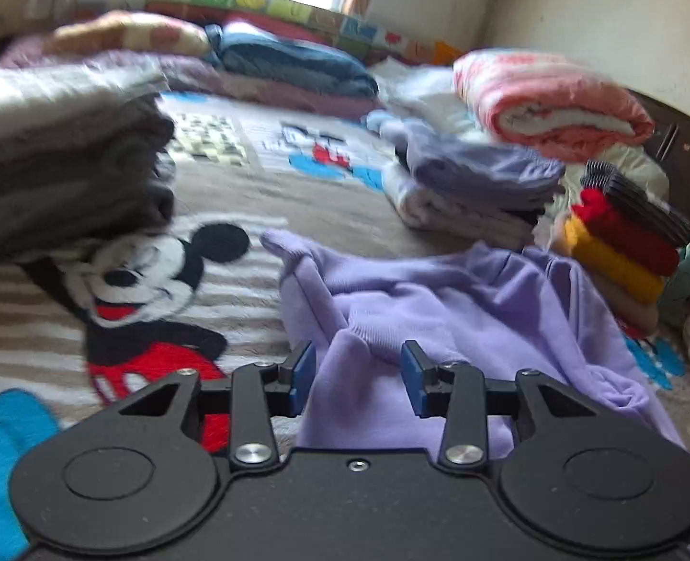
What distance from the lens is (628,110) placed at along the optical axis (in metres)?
0.72

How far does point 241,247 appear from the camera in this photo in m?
0.30

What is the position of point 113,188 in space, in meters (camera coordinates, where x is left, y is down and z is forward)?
(0.194, -0.074, 0.244)

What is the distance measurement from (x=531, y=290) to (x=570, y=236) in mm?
253

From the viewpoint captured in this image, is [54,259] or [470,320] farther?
[470,320]

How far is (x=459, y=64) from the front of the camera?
1.05 metres

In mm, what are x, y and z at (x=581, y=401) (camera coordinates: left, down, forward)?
(-57, 30, 69)

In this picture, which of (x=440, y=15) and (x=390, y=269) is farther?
(x=440, y=15)

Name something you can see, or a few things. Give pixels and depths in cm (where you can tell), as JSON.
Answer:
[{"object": "cartoon-print blanket", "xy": [242, 182], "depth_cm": 41.3}, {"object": "crumpled lilac sweatshirt", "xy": [454, 303]}]

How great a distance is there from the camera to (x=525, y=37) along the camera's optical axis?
1.29m

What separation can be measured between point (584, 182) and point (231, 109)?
2.573 ft

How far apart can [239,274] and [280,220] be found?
0.351 feet

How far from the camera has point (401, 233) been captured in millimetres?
418

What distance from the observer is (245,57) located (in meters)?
0.88

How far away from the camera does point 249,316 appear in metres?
0.23

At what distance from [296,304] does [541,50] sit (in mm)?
1771

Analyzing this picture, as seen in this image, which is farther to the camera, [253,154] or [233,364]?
[253,154]

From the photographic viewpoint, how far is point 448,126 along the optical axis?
1.08 metres
